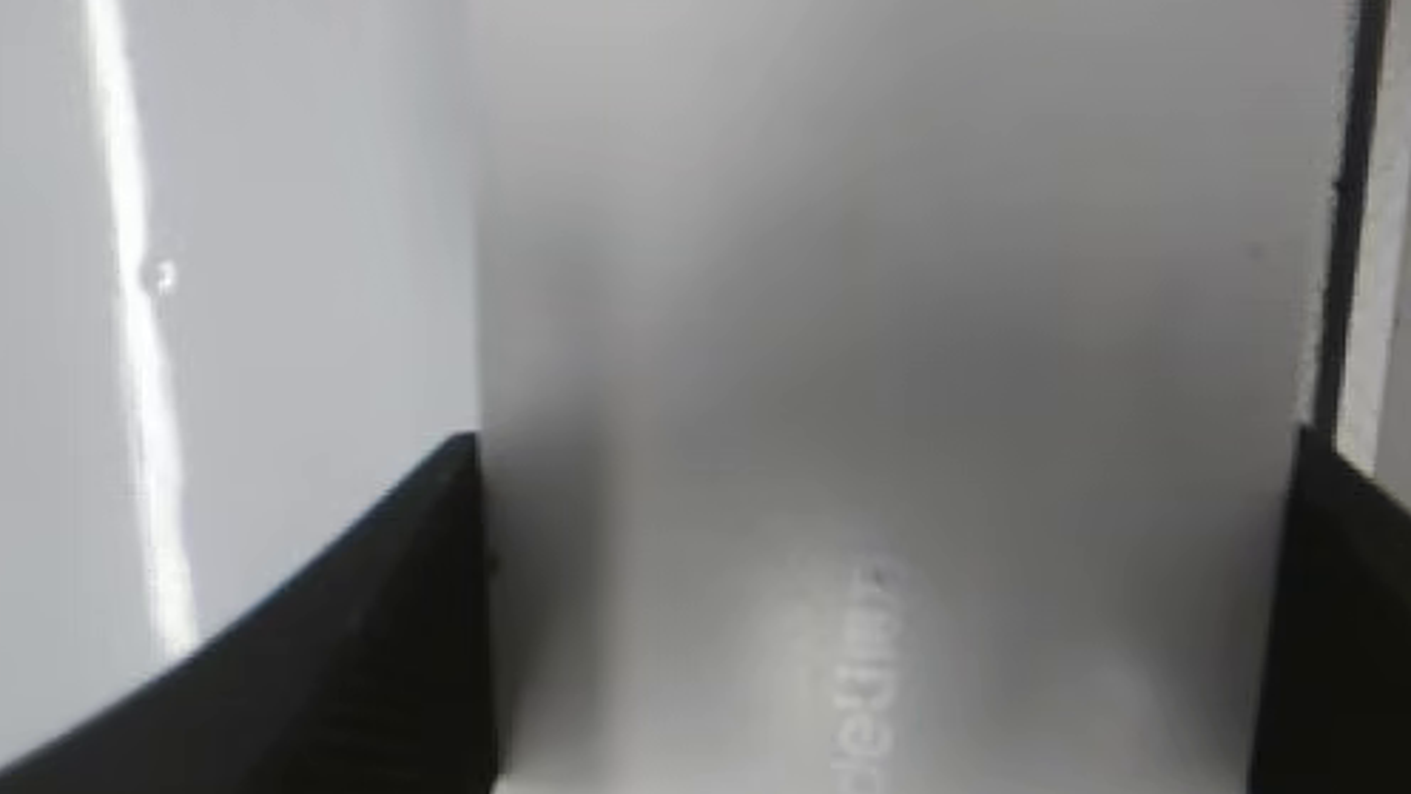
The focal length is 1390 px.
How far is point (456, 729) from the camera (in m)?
0.098
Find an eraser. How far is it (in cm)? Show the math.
Location: (894, 357)
Opposite edges: (485, 364), (1298, 364)
Size in the image = 1298 - 485 = 813 px
Actual size ≈ 5.9 cm
Distance from the camera = focal length · actual size / size in the image = 1390 · 5.9 / 813 = 10.1 cm
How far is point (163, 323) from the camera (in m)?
0.178
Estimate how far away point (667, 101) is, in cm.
9.7
